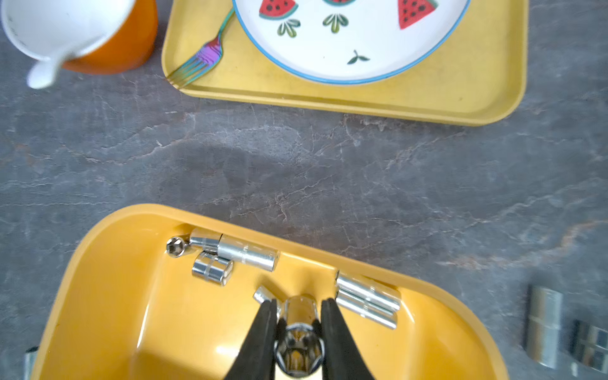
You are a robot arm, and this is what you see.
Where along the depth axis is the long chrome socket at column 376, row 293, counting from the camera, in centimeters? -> 15.5 cm.
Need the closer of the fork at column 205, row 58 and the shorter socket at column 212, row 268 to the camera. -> The shorter socket.
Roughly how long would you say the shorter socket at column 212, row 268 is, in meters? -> 0.030 m.
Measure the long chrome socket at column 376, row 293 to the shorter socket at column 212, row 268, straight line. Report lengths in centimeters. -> 12.5 cm.
